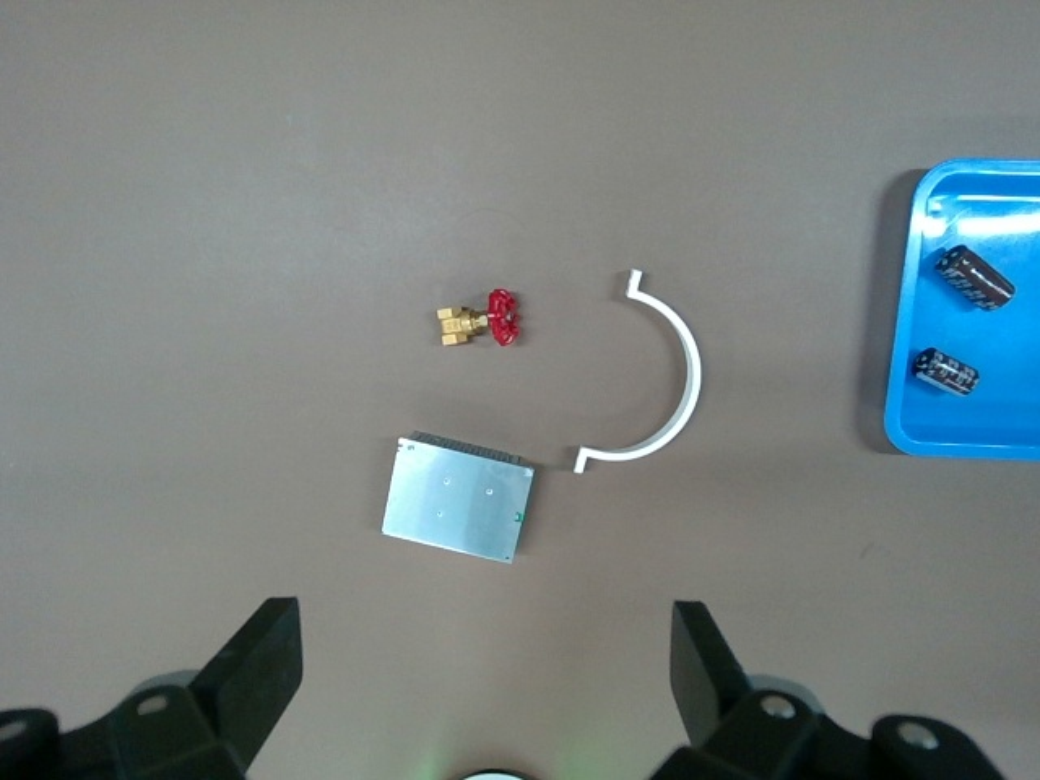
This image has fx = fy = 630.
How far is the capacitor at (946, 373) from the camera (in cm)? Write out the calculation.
Actual span ≈ 5.6 cm
Endpoints: (916, 358), (974, 387)
Span in pixels = √((974 − 916)² + (387 − 358)²) = 65 px
Depth = focal length × actual span ÷ span in pixels = 630 × 5.6 ÷ 65 = 54.3 cm
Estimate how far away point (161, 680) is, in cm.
68.3
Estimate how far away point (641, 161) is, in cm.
57.4
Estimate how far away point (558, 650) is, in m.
0.658
